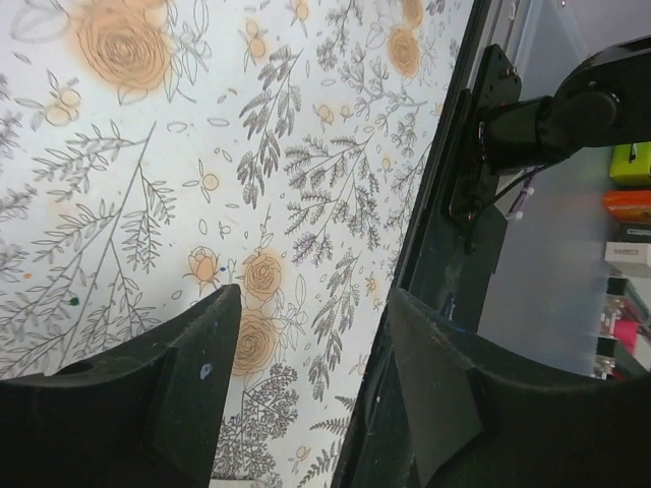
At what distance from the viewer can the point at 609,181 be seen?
2.172ft

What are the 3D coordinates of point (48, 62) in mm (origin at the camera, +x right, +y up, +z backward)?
(-120, 82, -175)

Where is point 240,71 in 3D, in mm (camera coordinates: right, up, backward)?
(-45, 104, -234)

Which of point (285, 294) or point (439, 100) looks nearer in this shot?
point (285, 294)

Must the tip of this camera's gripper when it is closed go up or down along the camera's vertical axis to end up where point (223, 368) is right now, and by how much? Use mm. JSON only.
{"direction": "down", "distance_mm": 19}

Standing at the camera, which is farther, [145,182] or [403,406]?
[403,406]

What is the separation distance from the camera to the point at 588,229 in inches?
23.90

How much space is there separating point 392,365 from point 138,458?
11.24 inches

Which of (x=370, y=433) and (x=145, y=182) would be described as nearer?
(x=145, y=182)

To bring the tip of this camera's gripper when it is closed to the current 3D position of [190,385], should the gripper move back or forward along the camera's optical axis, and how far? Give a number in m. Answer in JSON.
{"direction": "back", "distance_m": 0.058}

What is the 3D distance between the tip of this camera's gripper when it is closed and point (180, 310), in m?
0.100

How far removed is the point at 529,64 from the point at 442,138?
208 mm

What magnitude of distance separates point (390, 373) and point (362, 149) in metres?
0.181

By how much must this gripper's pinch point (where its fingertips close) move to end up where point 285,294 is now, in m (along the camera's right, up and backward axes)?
(-0.019, -0.012, -0.109)

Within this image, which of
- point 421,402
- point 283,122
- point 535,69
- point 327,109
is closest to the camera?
point 421,402

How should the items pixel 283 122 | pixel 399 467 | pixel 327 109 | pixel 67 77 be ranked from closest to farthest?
pixel 67 77
pixel 283 122
pixel 327 109
pixel 399 467

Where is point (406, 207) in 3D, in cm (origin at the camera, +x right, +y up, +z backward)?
(7.4, 3.3, -33.1)

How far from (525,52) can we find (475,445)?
0.518 metres

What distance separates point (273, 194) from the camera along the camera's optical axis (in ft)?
0.821

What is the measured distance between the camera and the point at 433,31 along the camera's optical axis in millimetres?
350

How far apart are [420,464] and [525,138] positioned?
1.094ft

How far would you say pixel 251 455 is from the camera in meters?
0.245

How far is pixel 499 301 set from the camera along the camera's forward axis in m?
0.437

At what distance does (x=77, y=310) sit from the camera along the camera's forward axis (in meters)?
0.185

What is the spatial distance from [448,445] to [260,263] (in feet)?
0.587

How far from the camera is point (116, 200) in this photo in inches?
7.65

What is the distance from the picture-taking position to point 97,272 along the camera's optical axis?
0.189 meters
